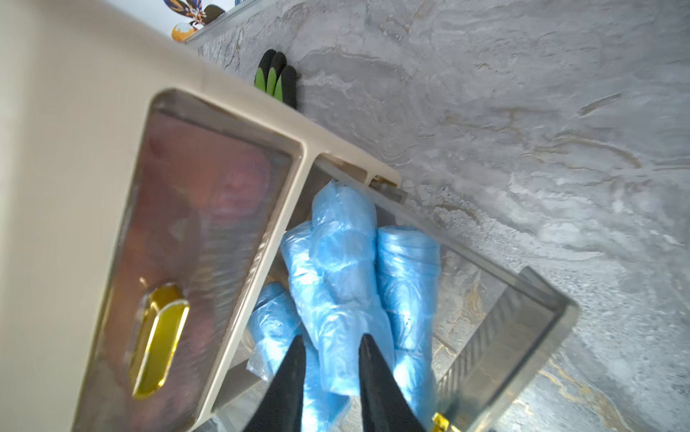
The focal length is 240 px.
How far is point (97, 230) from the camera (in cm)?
7.2
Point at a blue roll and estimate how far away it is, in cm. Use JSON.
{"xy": [274, 320], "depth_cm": 18.3}
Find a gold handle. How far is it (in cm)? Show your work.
Pixel: (166, 311)
Endpoints: (144, 398), (172, 283)
Size in the image = √((172 − 144)² + (398 − 283)²) = 118 px
Physical size ≈ 4.9 cm
Depth = focal length × physical size ÷ size in the image = 240 × 4.9 ÷ 118 = 10.0 cm
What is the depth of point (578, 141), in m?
0.184
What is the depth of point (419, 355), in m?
0.133
